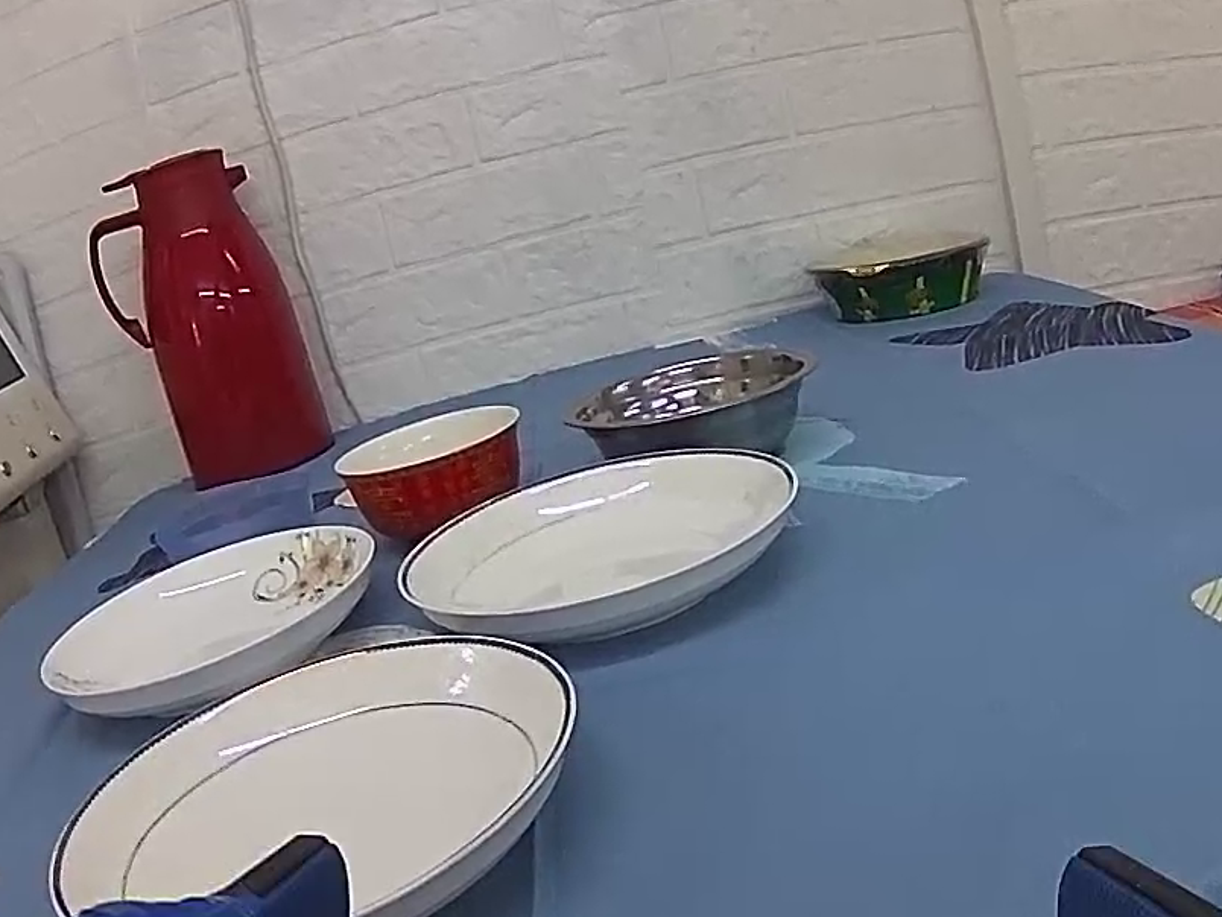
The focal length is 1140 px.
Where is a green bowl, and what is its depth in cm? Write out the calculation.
Position in the image: (900, 274)
Endpoints: (816, 285), (983, 269)
Size in pixels = √((983 − 816)² + (285 − 269)²) = 168 px
Real size ≈ 14.4 cm
Depth = focal length × real size ÷ size in pixels = 1140 × 14.4 ÷ 168 = 97.7 cm
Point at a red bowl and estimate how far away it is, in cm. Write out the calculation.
Position in the image: (432, 472)
Endpoints: (358, 508), (515, 425)
Size in pixels = √((515 − 358)² + (508 − 425)²) = 178 px
Real size ≈ 9.6 cm
Depth = focal length × real size ÷ size in pixels = 1140 × 9.6 ÷ 178 = 61.5 cm
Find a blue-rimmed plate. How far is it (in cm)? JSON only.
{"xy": [322, 783], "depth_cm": 36.4}
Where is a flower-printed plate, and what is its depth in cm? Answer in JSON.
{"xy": [208, 616], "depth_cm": 56.3}
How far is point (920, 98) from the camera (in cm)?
101.0
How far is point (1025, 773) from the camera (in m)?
0.300
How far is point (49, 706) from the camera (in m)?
0.519
